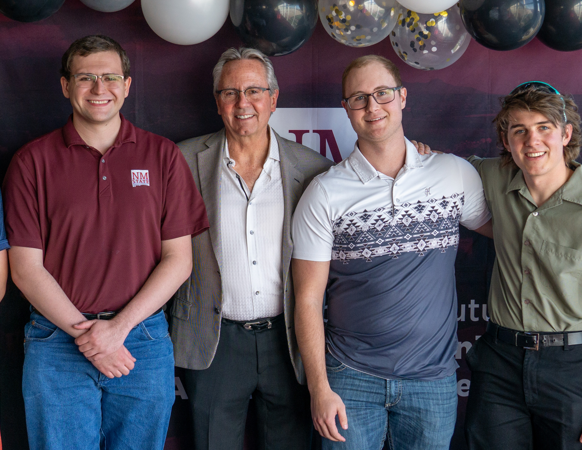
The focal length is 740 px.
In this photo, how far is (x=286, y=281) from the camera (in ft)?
8.16

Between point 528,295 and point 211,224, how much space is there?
106cm

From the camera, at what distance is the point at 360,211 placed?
7.75ft

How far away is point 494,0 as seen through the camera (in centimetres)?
252

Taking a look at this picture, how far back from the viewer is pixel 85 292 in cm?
237

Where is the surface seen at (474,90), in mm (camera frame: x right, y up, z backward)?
(714, 520, -2930)

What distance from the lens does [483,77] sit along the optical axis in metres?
2.93

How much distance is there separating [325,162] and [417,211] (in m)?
0.44

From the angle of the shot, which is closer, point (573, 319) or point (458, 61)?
point (573, 319)

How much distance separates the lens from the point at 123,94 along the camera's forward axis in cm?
248

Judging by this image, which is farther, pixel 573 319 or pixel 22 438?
pixel 22 438

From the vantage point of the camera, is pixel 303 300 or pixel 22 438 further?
pixel 22 438

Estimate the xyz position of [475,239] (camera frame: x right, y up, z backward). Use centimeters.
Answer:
(73, -6, -295)

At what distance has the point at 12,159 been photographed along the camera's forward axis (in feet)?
8.65

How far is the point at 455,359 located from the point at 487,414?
0.25 meters

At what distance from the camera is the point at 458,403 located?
2979 mm

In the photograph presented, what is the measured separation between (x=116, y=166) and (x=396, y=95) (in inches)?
36.9

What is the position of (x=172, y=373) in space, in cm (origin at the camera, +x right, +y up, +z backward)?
(-40, -49, -245)

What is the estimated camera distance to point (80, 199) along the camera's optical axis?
2392 mm

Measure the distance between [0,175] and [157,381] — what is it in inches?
41.3

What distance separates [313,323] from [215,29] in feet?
3.58
